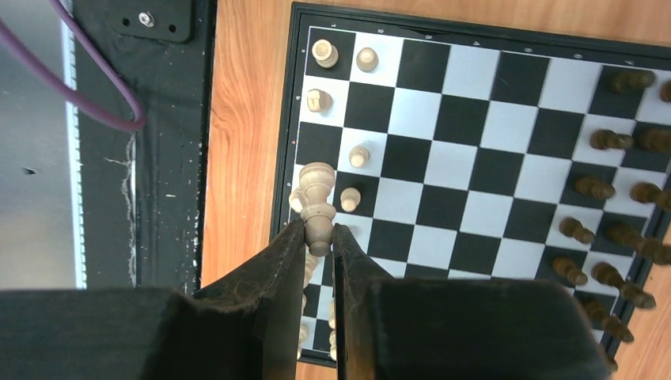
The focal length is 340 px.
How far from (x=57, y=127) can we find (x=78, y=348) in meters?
0.38

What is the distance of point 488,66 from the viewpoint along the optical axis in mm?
250

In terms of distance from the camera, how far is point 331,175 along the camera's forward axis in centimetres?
15.4

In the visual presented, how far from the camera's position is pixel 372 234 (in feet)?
0.95

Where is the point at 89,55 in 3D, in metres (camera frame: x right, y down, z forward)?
(-0.212, -0.116, 0.294)

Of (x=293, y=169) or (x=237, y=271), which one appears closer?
(x=237, y=271)

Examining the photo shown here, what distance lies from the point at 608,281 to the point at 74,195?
18.87 inches

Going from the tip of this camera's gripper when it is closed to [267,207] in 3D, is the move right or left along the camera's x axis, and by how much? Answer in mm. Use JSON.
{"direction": "left", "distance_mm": 55}

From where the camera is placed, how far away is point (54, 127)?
1.031 feet

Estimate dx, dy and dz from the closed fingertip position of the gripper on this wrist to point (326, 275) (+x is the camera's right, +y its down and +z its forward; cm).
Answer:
(0.1, 6.0, 15.5)

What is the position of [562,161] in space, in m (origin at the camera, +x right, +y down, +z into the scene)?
(0.178, -0.021, 0.261)

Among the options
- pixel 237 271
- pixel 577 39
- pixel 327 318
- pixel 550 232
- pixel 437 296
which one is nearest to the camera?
pixel 437 296

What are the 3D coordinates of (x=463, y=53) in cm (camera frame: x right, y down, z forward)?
(9.7, -9.9, 24.9)

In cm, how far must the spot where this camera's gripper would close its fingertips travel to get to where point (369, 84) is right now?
15.2

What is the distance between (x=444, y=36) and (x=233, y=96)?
177 millimetres

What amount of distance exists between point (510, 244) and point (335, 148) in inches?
6.54

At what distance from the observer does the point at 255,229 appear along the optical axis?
32.3cm

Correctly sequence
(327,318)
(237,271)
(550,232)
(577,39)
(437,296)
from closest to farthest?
1. (437,296)
2. (237,271)
3. (577,39)
4. (550,232)
5. (327,318)

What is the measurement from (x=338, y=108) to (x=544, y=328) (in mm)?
249

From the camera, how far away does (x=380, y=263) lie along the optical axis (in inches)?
11.67

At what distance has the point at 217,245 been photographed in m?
0.33

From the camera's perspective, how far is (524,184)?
26.8 centimetres

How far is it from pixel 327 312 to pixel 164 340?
0.30 m

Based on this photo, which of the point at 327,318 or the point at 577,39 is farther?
the point at 327,318

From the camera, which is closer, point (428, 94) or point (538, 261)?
point (428, 94)

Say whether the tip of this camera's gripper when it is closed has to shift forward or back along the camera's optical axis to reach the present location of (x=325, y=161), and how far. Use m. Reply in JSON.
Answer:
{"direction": "forward", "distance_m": 0.130}

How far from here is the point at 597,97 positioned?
248 mm
